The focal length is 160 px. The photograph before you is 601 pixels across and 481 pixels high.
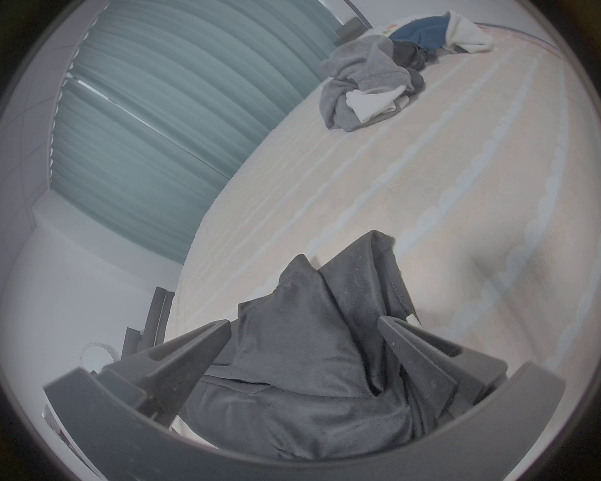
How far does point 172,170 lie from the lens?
123.0 cm

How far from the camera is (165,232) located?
1.65 m

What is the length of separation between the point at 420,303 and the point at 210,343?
139 mm

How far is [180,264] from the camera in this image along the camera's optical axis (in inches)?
82.38

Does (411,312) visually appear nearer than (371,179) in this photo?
Yes

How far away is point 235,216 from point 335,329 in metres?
0.49

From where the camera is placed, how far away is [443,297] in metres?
0.09

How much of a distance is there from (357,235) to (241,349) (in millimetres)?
205

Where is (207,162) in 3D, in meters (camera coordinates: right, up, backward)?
(-0.858, 0.718, -1.287)

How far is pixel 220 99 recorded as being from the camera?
95.3 cm

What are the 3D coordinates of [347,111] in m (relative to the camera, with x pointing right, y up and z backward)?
(0.090, 0.246, -0.253)

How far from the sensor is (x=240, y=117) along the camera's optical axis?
109.8 cm

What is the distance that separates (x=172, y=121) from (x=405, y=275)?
69.62 inches

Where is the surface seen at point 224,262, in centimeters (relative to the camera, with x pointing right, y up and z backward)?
(-20.3, -6.0, -41.0)

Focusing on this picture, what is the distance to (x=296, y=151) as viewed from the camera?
0.41 m

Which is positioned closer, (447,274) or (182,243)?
(447,274)

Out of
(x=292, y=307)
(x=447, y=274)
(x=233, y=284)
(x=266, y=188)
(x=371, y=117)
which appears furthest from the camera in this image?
(x=266, y=188)

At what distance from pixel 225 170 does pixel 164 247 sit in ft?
4.66

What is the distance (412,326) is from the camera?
66mm

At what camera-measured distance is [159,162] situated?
113.9cm

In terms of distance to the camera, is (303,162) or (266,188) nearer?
(303,162)

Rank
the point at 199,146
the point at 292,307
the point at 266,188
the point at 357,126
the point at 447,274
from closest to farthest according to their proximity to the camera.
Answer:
the point at 447,274 < the point at 292,307 < the point at 357,126 < the point at 266,188 < the point at 199,146

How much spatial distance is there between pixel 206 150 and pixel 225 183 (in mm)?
373
